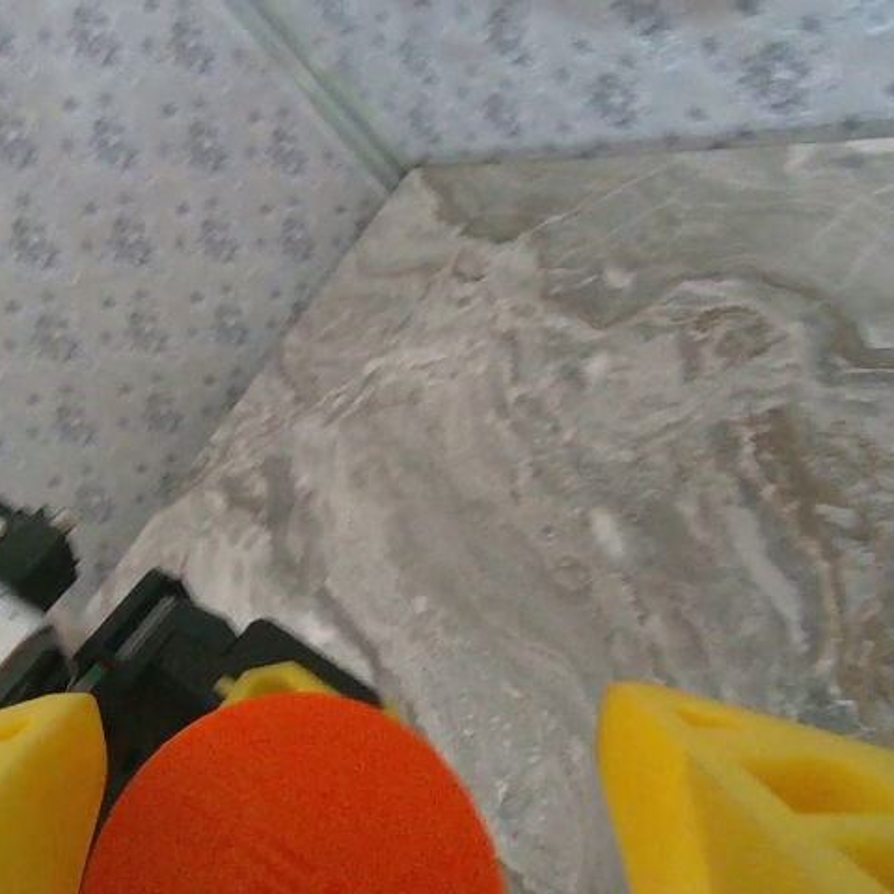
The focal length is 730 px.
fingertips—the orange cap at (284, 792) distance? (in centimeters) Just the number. 1.2
